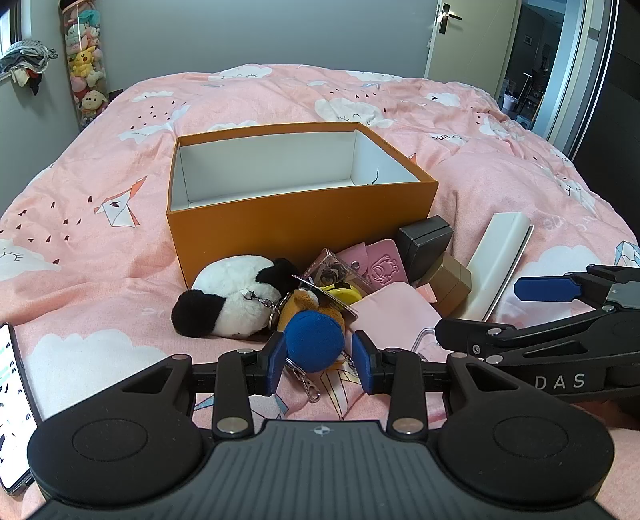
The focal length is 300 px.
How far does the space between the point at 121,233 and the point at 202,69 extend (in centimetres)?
188.6

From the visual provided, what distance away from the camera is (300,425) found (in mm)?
61

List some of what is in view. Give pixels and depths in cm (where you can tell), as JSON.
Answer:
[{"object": "phone", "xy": [12, 400]}, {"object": "empty orange box", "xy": [300, 216], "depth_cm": 29.9}, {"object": "panda plush", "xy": [232, 296], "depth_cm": 22.5}, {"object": "blue ball", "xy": [314, 340], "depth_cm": 21.7}, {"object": "pink duvet", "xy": [100, 240], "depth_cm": 36.2}]

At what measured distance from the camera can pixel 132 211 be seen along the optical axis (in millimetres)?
406

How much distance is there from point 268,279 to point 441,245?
236 millimetres

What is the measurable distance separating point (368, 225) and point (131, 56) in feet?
7.300

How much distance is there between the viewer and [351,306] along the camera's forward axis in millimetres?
293

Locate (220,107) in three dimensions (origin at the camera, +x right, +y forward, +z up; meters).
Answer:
(-0.229, 0.584, 0.366)

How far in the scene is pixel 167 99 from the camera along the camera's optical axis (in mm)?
809

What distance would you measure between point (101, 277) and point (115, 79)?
7.016 ft

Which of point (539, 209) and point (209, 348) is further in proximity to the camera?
point (539, 209)

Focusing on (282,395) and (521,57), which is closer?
(282,395)

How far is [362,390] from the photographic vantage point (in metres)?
0.250

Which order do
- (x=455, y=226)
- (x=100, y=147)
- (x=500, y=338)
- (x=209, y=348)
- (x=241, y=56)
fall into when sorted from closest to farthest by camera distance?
(x=500, y=338) < (x=209, y=348) < (x=455, y=226) < (x=100, y=147) < (x=241, y=56)

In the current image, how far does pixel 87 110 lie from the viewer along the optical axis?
4.495ft

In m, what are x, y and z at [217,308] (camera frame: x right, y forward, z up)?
(-0.081, 0.223, -0.032)

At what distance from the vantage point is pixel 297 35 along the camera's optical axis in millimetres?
1575

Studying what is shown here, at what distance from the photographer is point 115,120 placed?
2.249 feet
